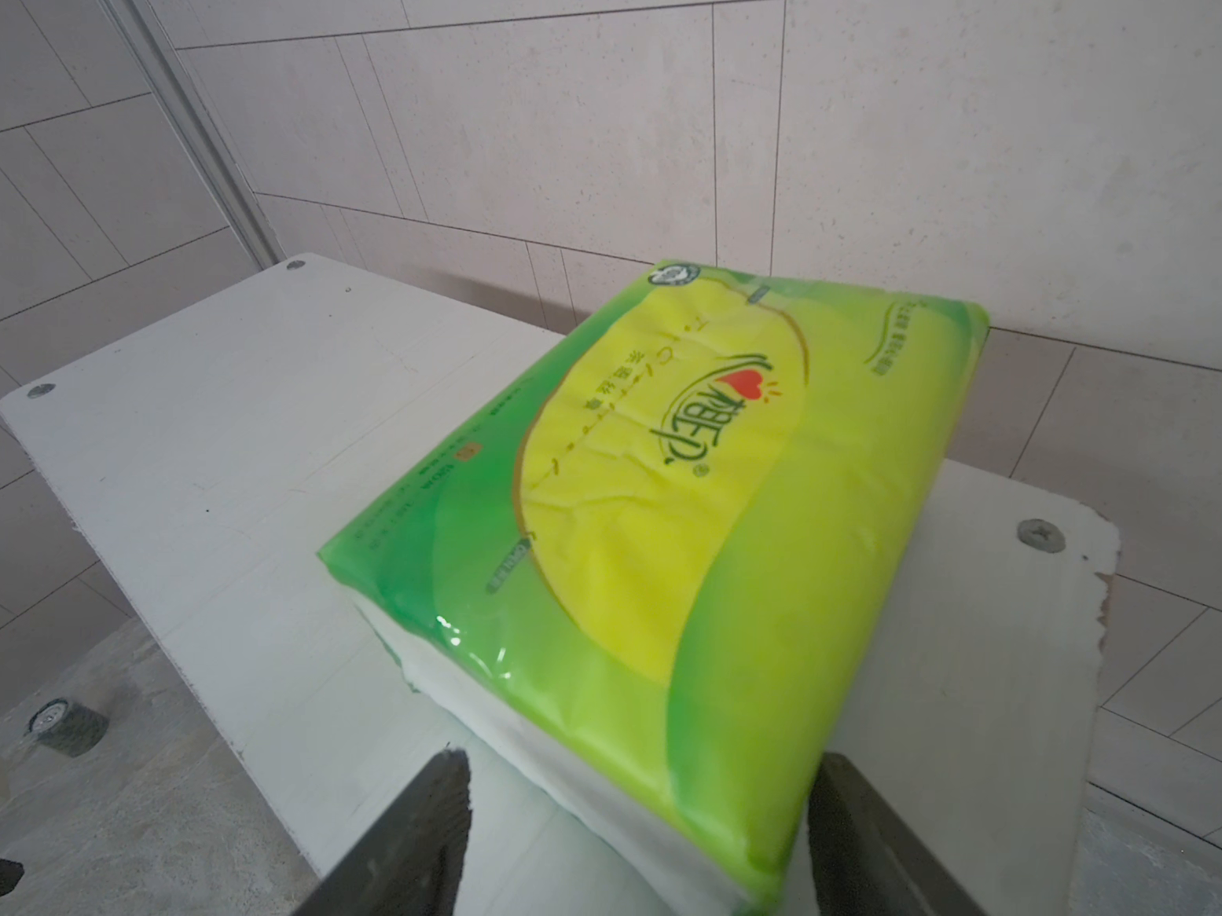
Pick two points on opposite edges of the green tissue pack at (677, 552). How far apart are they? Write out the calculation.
True size: about 9.9 cm
Opposite edges: (424, 458), (874, 625)
Size in pixels = sqrt((874 - 424)^2 + (625 - 458)^2) = 480 px
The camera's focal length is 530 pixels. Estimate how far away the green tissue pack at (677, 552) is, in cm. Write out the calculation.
Depth = focal length * true size / size in pixels = 530 * 9.9 / 480 = 10.9 cm
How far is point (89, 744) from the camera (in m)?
0.551
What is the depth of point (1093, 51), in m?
0.204
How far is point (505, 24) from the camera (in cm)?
32.7
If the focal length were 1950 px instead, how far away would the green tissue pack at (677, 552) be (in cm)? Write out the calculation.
Depth = focal length * true size / size in pixels = 1950 * 9.9 / 480 = 40.2 cm
